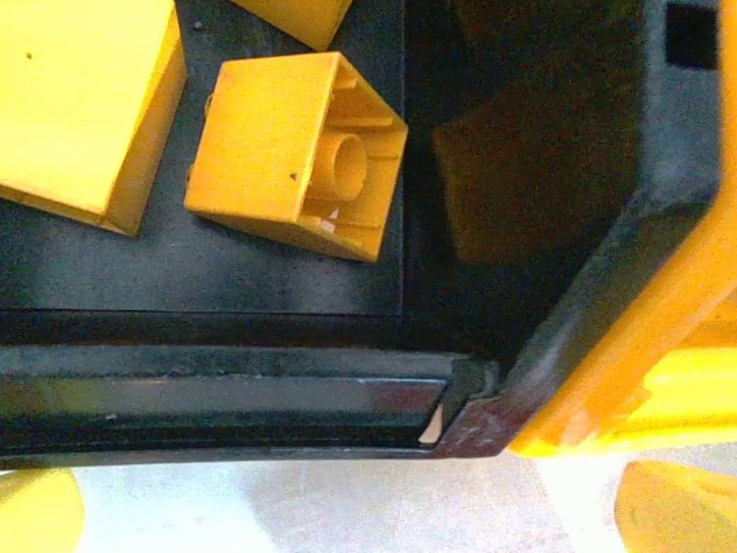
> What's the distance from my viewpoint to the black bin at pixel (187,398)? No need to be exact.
7 centimetres.
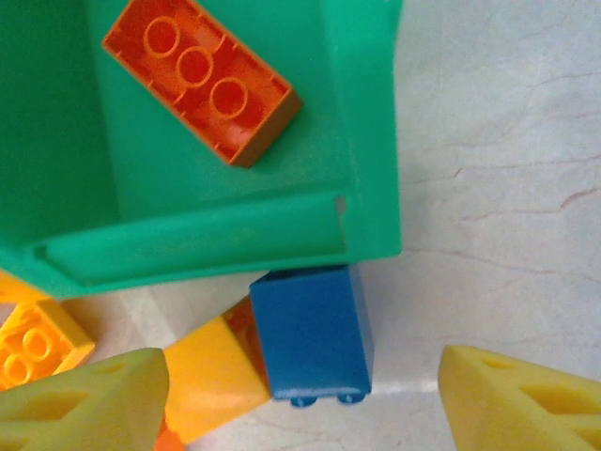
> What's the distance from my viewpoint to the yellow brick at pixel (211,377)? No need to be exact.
12 centimetres.
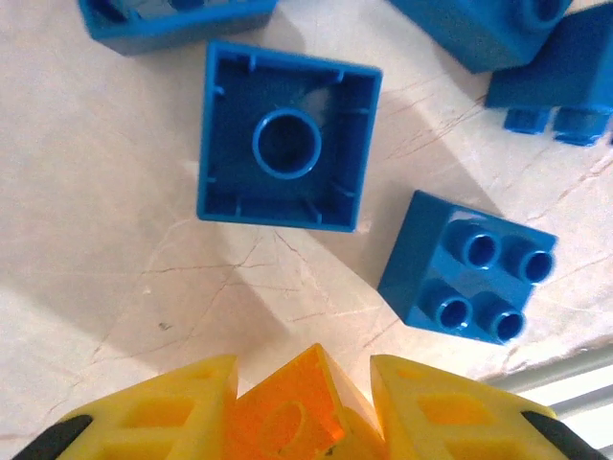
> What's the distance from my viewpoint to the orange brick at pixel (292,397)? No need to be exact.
9 centimetres.
